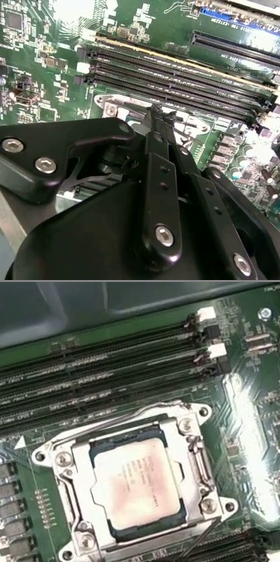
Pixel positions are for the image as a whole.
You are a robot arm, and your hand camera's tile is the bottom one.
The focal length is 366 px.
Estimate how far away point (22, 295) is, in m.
0.156
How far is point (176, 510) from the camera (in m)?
0.197
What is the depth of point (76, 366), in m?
0.200
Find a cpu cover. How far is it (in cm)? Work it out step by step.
Position in the image: (71, 493)
Edges: (62, 504), (208, 461)
Apparent size = sqrt((208 - 62)**2 + (504 - 461)**2) = 152 px
Physical size ~ 8.3 cm
Depth = focal length * physical size / apparent size = 366 * 8.3 / 152 = 20.0 cm
